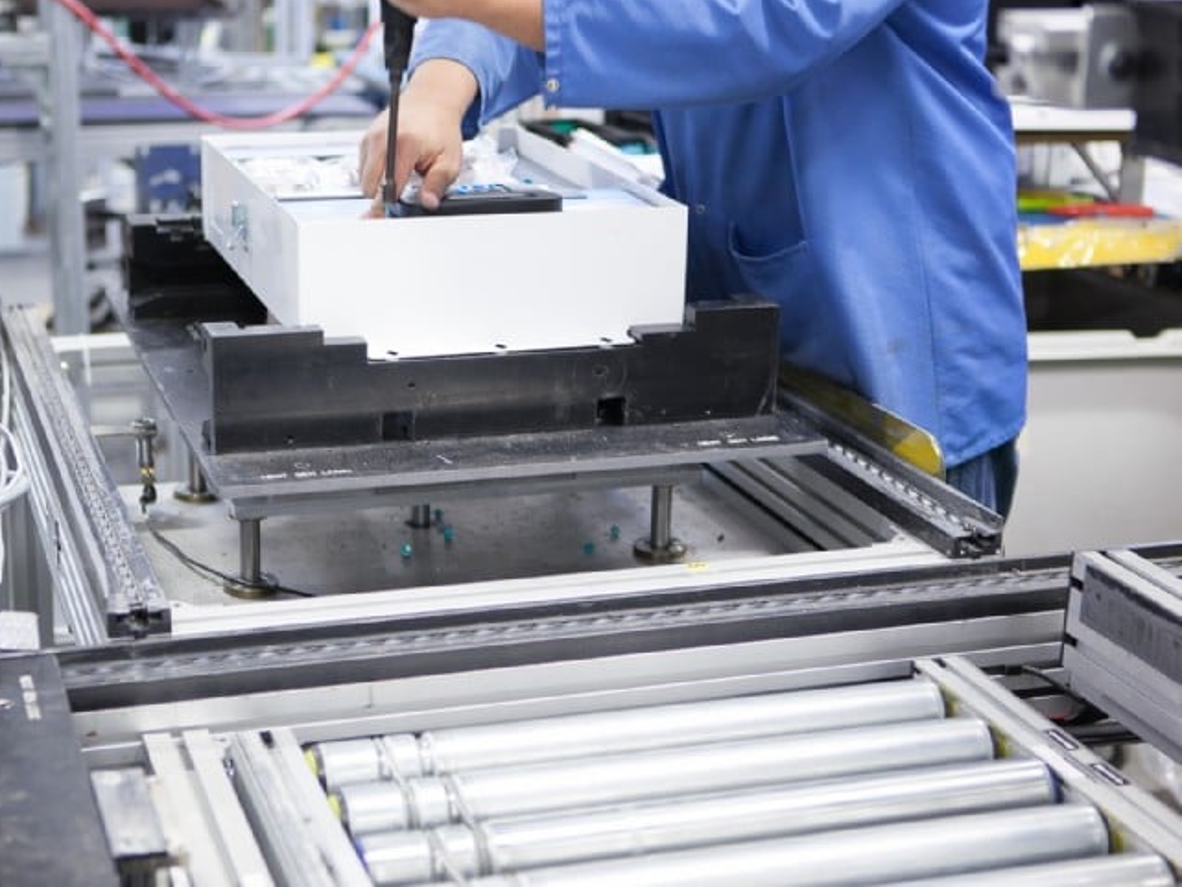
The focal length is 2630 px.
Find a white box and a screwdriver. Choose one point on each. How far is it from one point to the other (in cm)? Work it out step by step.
White box: at (450, 257), depth: about 211.7 cm
Screwdriver: at (395, 83), depth: about 217.2 cm
Offset in the image plane: about 15.3 cm
Depth offset = 217.2 - 211.7 = 5.5 cm
Distance = sqrt(offset in the image plane^2 + depth offset^2) = sqrt(15.3^2 + 5.5^2) = 16.3 cm
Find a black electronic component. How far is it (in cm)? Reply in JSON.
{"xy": [482, 201], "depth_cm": 214.7}
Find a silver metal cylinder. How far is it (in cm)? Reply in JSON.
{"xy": [707, 821], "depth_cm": 172.1}
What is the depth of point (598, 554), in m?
2.316
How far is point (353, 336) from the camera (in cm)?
209.6
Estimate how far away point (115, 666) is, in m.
1.833
